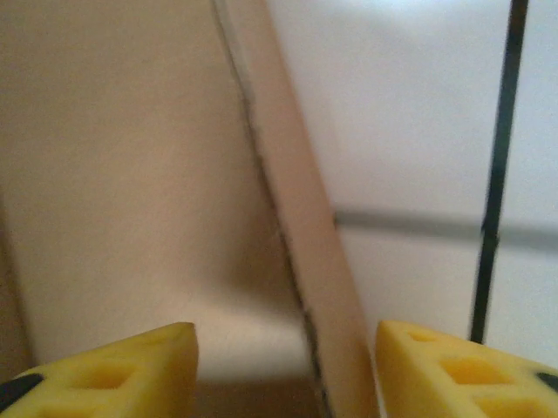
Give me the depth of the spot at (172, 212). Give it in cm. 13.1
Of the spot at (281, 302) and the spot at (494, 39), which one is farther from the camera? spot at (281, 302)
Estimate depth: the spot at (238, 109). Give it in cm. 12.0
Which object has the greater depth, the spot at (530, 223) or the spot at (254, 27)? spot at (254, 27)
How far is the spot at (494, 39) located from the spot at (416, 242)? Give it in cm. 5.9
Estimate how far from the lens the spot at (416, 242) is. Give it in cm. 10.1
